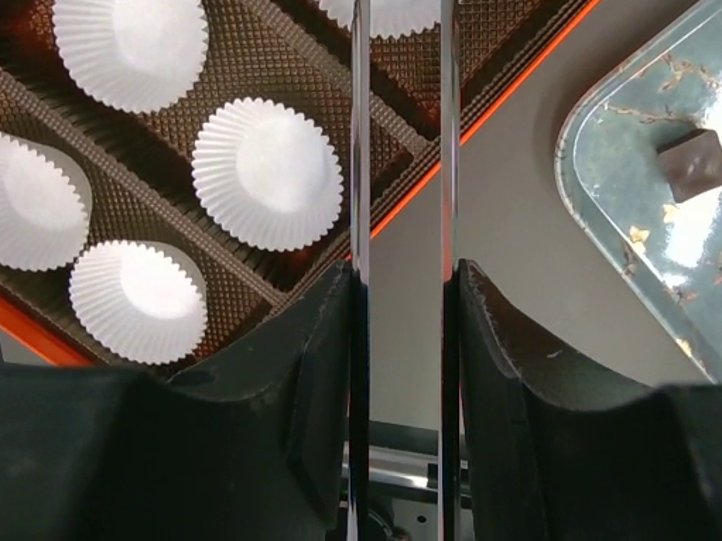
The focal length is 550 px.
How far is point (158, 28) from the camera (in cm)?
26.2
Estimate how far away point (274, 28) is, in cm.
22.4
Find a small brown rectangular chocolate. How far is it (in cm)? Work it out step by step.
Position in the image: (694, 163)
Endpoints: (683, 137), (706, 192)
Apparent size = sqrt((706 - 683)^2 + (192 - 137)^2) = 60 px
True size: about 2.8 cm
Depth = focal length * true size / apparent size = 550 * 2.8 / 60 = 25.7 cm
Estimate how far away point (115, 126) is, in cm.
26.5
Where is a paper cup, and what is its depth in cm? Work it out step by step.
Position in the image: (132, 36)
Endpoints: (54, 28), (206, 28)
Apparent size = 206 - 54 = 152 px
True size: about 7.0 cm
Depth = focal length * true size / apparent size = 550 * 7.0 / 152 = 25.3 cm
